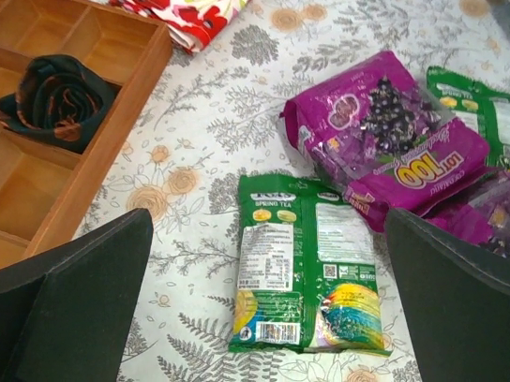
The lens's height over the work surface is 38.0 centimeters.
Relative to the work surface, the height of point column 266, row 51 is 0.0 centimeters.
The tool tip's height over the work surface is 23.7 centimeters.
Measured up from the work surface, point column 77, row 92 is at 4.6 centimeters.
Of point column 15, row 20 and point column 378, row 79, point column 15, row 20 is lower.
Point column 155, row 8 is 3.8 centimeters above the work surface.
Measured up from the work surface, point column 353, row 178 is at 5.9 centimeters.
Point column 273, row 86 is 0.0 centimeters above the work surface.
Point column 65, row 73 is 5.7 centimeters above the work surface.
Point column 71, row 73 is 5.9 centimeters above the work surface.
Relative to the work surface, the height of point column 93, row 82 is 6.7 centimeters.
